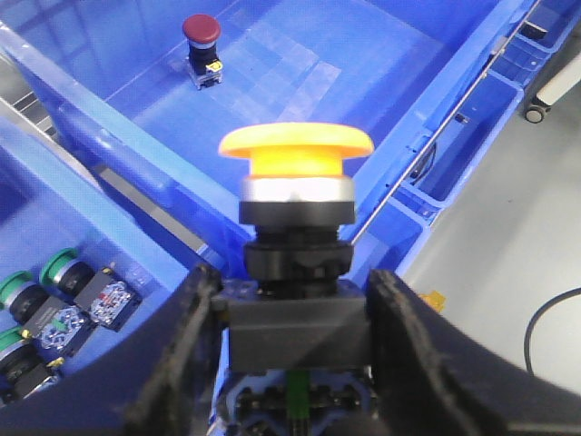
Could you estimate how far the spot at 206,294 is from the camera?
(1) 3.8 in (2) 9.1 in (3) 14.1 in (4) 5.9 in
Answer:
(1) 3.8 in
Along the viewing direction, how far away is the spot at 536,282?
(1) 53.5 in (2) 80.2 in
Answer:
(1) 53.5 in
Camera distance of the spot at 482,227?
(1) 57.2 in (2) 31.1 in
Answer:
(1) 57.2 in
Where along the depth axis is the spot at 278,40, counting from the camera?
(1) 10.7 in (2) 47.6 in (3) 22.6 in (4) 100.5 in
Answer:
(3) 22.6 in
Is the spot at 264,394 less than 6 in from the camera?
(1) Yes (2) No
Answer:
(1) Yes
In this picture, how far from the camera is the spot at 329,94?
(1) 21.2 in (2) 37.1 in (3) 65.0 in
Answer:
(1) 21.2 in
